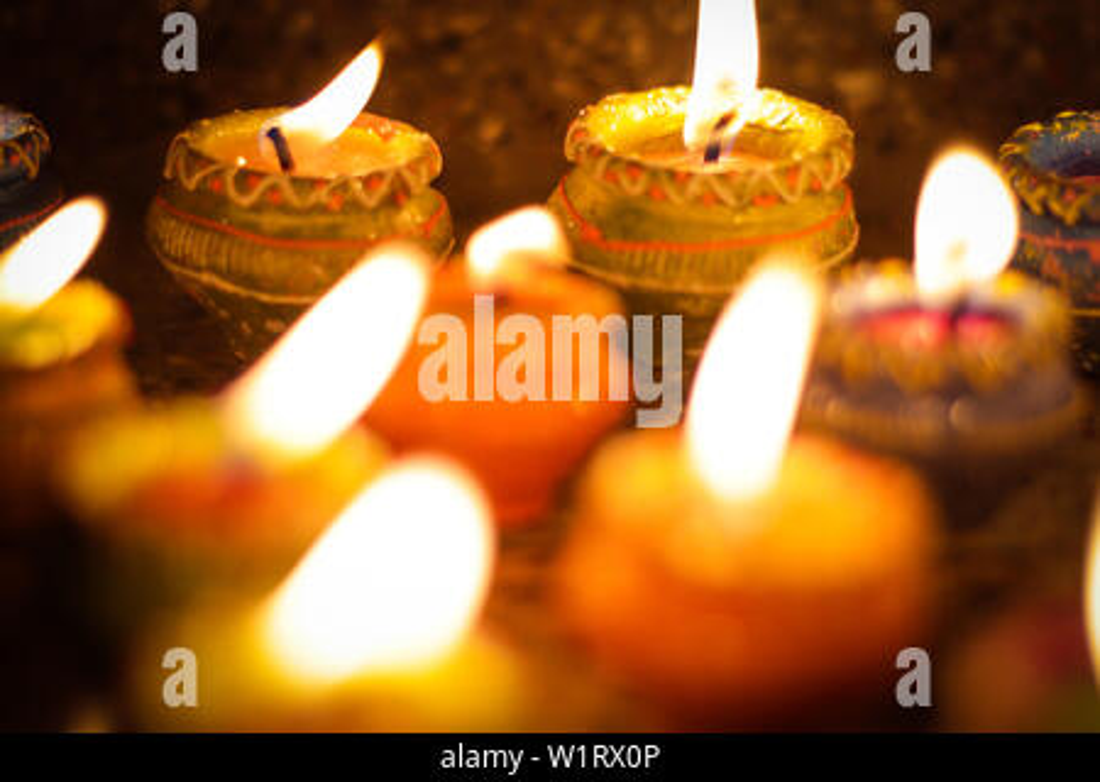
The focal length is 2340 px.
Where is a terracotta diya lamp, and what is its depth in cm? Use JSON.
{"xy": [749, 538], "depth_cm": 30.4}
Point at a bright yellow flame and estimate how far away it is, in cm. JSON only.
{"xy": [754, 382], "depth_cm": 32.3}
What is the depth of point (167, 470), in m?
0.324
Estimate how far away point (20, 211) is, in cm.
41.5
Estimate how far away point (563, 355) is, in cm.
36.1
